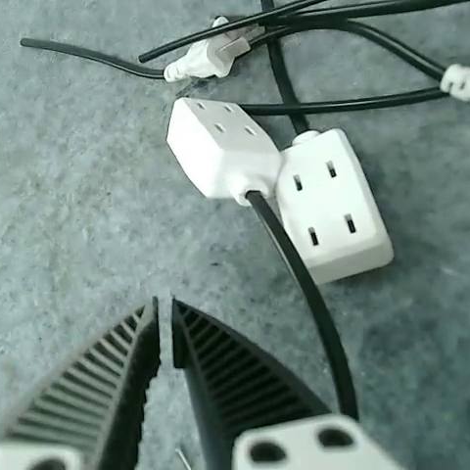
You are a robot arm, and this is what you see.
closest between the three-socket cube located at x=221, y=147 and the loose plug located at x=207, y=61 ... the three-socket cube
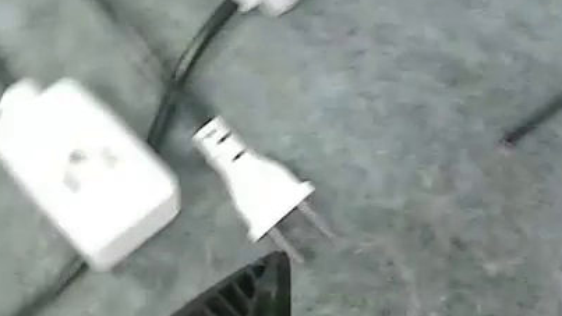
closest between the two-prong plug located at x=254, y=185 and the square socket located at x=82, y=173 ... the square socket
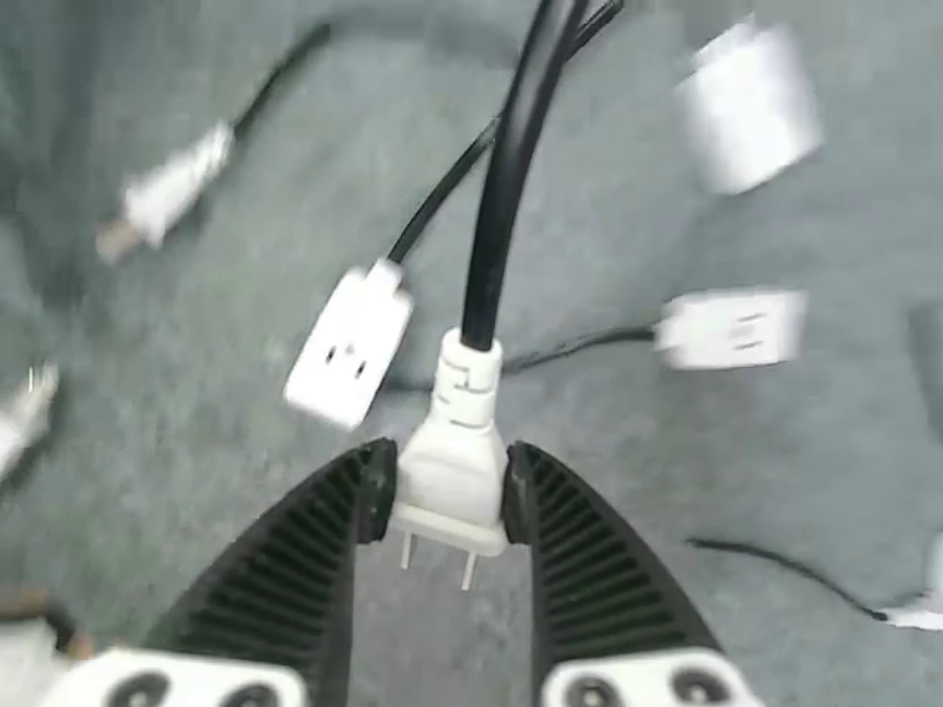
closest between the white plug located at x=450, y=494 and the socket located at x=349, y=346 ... the white plug
